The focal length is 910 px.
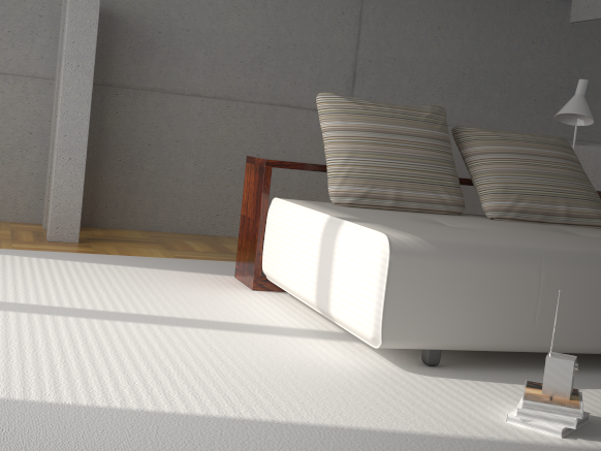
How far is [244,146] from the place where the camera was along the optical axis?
24.0 feet

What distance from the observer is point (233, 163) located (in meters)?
7.31

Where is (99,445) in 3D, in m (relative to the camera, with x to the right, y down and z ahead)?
(-0.52, 0.57, 2.41)

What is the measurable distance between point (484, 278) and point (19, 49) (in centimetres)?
445

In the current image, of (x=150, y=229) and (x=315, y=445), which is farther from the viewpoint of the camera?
(x=150, y=229)

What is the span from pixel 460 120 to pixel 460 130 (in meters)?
2.66

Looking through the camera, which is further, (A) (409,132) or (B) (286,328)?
(A) (409,132)

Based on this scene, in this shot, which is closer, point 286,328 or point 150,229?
point 286,328

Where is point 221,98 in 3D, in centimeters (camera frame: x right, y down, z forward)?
(-63, -101, 721)

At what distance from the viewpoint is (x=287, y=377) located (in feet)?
10.7

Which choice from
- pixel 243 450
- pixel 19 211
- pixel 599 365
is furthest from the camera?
pixel 19 211

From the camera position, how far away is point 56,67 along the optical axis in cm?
660

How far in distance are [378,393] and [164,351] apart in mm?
836

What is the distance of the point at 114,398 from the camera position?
281 cm

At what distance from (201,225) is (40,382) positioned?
4.42 metres

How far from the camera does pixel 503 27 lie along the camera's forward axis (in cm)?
791

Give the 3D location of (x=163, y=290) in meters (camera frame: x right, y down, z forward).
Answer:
(-0.70, 0.33, 4.70)

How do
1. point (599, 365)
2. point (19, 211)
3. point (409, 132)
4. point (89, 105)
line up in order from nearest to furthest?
point (599, 365) → point (409, 132) → point (89, 105) → point (19, 211)

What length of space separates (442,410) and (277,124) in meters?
4.60

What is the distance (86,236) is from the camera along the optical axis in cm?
644

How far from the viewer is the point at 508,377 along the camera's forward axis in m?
3.62

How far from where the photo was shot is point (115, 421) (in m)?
2.61

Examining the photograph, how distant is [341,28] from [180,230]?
6.93 ft
